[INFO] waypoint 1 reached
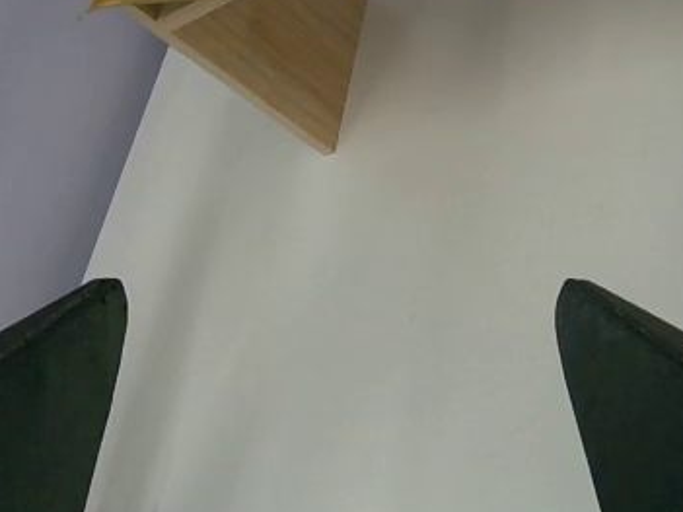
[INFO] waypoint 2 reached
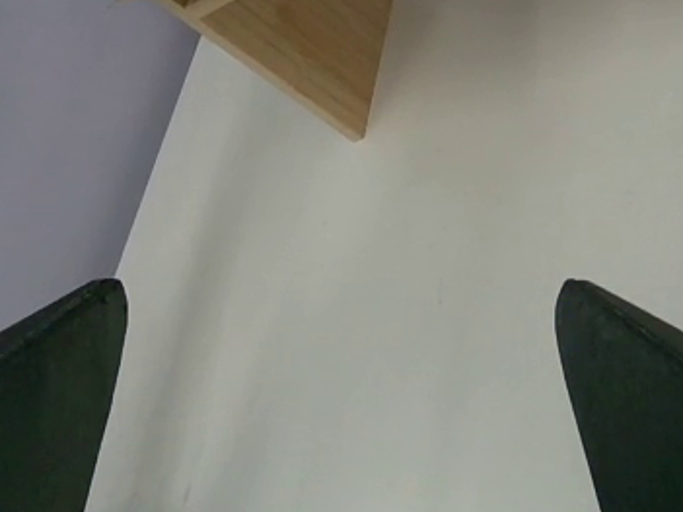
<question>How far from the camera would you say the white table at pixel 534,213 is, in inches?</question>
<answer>21.5 in.</answer>
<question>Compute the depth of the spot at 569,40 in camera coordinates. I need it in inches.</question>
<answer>23.1 in.</answer>
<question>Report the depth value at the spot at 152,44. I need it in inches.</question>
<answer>42.6 in.</answer>
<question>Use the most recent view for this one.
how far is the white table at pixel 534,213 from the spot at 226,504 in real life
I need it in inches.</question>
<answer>13.8 in.</answer>
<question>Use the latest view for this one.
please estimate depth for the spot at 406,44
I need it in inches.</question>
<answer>28.8 in.</answer>
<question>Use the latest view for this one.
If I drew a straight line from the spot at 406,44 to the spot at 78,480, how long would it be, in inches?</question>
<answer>26.0 in.</answer>
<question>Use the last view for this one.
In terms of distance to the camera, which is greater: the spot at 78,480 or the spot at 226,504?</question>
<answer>The spot at 226,504.</answer>
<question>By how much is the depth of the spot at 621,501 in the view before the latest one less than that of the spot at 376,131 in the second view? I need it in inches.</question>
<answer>23.2 in.</answer>
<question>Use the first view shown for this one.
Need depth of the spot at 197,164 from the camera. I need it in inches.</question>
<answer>34.7 in.</answer>
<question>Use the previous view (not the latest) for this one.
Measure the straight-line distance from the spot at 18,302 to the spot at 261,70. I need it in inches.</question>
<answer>19.1 in.</answer>
